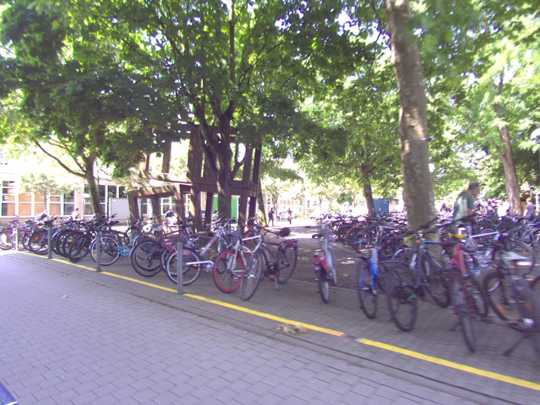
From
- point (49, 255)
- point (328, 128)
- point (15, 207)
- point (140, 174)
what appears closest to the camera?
point (49, 255)

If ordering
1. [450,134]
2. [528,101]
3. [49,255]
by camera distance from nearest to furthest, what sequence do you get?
[49,255], [528,101], [450,134]

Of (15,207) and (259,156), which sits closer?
(259,156)

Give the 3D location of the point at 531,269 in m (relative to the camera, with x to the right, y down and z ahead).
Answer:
(4.97, 1.24, 6.80)

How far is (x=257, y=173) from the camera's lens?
1482 centimetres

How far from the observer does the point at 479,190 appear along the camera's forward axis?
7.09 meters

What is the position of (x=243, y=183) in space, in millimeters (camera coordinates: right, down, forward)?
(-972, -676, 12889)

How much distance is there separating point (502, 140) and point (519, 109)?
8.56 feet

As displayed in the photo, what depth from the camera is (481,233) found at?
22.8 feet

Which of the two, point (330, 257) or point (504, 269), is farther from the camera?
point (330, 257)

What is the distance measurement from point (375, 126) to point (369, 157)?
14.3 metres

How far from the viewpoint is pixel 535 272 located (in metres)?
6.85

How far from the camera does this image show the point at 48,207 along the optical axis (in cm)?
3071

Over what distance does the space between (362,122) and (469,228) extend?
606 centimetres

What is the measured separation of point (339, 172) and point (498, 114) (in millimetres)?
15522

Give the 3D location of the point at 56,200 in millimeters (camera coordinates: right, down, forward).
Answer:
(-19564, -156, 31366)

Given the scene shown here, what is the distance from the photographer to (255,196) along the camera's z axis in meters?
14.7

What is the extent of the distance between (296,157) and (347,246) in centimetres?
426

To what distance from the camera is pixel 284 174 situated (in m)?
24.4

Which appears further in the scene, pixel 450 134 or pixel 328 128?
pixel 450 134

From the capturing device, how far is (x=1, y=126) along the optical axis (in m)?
12.4

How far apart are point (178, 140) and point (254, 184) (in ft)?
23.3

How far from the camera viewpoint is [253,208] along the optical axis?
1479cm
